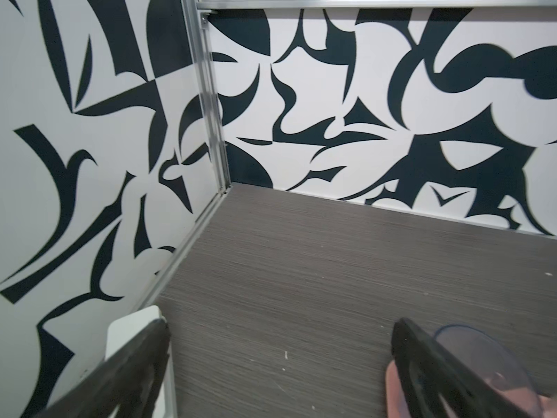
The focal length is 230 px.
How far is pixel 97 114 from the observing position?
1.089 ft

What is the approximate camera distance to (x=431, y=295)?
0.430m

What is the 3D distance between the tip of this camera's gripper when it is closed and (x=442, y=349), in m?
0.057

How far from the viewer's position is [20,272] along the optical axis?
28.3cm

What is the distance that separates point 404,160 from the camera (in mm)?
553

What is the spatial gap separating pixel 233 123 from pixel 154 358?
59.8cm

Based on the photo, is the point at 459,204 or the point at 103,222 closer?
the point at 103,222

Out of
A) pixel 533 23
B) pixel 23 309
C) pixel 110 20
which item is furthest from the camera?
pixel 533 23

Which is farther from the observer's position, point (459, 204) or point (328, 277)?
point (459, 204)

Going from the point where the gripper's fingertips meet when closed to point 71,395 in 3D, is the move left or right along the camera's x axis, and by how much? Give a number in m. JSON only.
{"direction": "left", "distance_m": 0.052}

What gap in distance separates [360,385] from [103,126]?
509 millimetres

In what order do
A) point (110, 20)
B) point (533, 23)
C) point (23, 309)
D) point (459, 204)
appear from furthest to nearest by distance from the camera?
point (459, 204) → point (533, 23) → point (110, 20) → point (23, 309)

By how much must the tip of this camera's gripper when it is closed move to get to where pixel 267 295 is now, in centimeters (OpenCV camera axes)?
(-1.9, 9.9, 33.3)

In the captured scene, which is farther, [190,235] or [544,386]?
[190,235]

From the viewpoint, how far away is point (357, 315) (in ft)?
1.324

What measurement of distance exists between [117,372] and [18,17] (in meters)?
0.363

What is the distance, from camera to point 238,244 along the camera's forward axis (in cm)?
51.6

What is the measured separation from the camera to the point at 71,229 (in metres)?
0.329

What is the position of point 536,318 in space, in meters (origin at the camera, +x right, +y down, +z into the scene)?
(0.437, 0.174, 0.401)

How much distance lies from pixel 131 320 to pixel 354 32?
59.8cm

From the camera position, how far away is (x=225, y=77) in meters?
0.554

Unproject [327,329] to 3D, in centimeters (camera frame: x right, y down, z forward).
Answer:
(8.1, 18.3, 38.7)

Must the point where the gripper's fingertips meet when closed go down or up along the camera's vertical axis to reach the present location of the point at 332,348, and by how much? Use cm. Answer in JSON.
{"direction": "down", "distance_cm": 15.3}

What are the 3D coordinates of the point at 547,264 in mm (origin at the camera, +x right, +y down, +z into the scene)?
(551, 107, 481)

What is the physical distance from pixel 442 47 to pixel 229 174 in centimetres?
56.7

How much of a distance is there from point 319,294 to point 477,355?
226 mm

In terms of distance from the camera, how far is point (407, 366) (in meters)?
0.087
